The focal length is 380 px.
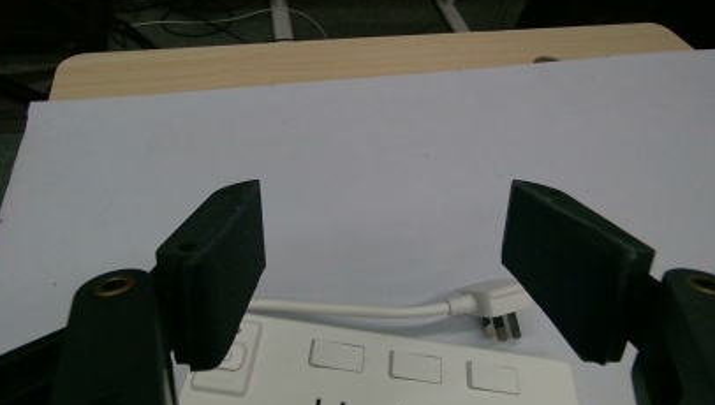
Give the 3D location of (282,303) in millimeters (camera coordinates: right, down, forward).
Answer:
(-46, 63, 237)

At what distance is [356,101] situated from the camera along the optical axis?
1.200 feet

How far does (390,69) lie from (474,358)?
0.321 meters

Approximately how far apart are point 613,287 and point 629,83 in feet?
1.538

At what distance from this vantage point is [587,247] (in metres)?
0.078

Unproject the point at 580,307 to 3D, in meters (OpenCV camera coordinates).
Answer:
(0.048, 0.022, 0.081)

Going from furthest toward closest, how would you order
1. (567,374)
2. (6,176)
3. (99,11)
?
(99,11) > (6,176) > (567,374)

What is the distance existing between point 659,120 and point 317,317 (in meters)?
0.412

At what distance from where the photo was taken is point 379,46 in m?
0.452

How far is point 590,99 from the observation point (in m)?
0.406

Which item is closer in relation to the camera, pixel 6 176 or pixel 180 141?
pixel 180 141

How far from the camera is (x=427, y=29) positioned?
170.0 cm

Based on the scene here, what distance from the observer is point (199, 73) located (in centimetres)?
39.4

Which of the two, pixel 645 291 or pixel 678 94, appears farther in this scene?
pixel 678 94

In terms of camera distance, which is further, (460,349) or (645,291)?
(460,349)

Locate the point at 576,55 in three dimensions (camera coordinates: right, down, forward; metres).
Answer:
(0.281, -0.189, 0.486)

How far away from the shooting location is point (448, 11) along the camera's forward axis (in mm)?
1741

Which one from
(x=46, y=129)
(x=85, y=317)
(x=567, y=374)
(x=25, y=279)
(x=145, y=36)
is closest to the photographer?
(x=85, y=317)

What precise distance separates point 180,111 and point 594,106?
412 mm

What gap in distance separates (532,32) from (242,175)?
0.437 m

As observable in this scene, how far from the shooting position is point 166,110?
33.4 cm

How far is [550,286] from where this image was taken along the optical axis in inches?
3.53

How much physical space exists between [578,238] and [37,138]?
0.379m
